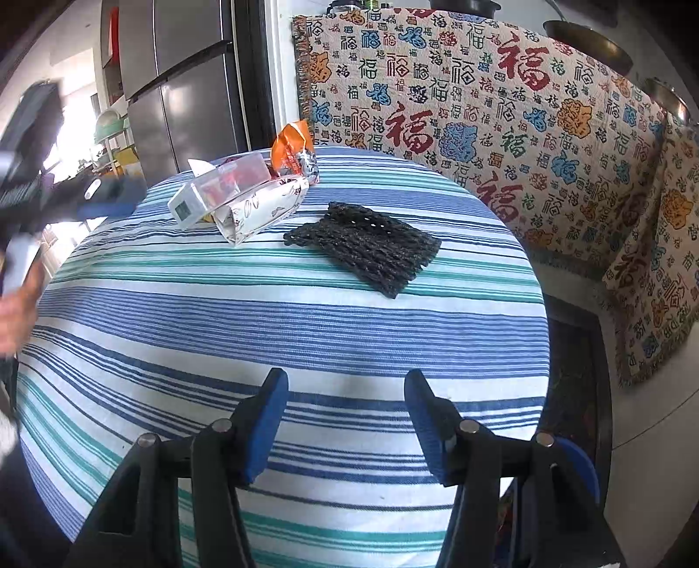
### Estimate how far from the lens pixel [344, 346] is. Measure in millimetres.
157 mm.

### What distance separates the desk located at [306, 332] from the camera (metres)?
0.161 m.

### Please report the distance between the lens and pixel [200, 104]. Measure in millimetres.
582 mm.

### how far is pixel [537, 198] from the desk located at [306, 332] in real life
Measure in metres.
0.612 m.

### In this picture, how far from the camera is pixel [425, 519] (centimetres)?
9.4 cm.

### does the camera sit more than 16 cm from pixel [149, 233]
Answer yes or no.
Yes.

